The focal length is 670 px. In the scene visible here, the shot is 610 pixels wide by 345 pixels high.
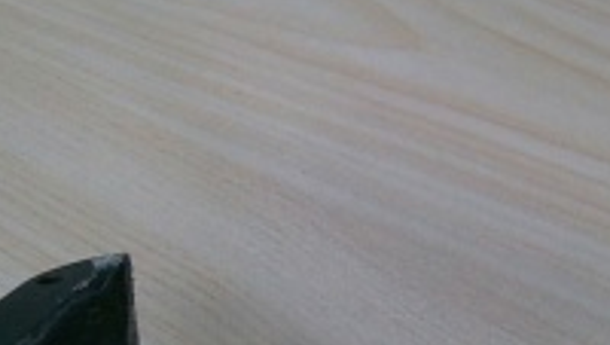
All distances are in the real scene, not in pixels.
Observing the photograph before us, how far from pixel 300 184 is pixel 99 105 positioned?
0.053 meters

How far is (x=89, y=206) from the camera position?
0.470 ft

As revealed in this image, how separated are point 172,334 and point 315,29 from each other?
8.4cm

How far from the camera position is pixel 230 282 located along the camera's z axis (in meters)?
0.128

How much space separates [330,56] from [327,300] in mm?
65

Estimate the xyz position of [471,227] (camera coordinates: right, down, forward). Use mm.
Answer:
(33, 11, 128)

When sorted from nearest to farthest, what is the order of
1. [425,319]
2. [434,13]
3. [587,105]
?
[425,319]
[587,105]
[434,13]

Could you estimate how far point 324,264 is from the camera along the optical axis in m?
0.128

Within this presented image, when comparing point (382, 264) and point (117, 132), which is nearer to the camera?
point (382, 264)

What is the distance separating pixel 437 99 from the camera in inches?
5.90

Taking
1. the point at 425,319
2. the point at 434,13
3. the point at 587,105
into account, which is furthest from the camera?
the point at 434,13

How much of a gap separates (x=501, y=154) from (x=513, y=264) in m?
0.027

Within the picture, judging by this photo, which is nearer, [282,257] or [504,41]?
[282,257]

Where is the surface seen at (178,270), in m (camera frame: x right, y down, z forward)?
(-0.024, 0.019, 0.131)

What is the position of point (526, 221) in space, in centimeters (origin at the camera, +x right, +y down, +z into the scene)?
(4.4, 1.0, 12.7)

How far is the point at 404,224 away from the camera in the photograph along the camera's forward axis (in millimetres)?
131

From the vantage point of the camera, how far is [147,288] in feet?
0.424

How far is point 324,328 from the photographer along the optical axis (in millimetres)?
119

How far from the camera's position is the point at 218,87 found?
0.160 metres

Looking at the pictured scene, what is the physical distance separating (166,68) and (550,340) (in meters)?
0.107

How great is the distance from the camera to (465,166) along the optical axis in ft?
0.451

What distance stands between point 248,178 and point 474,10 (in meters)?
0.073

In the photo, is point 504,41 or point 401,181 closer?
point 401,181
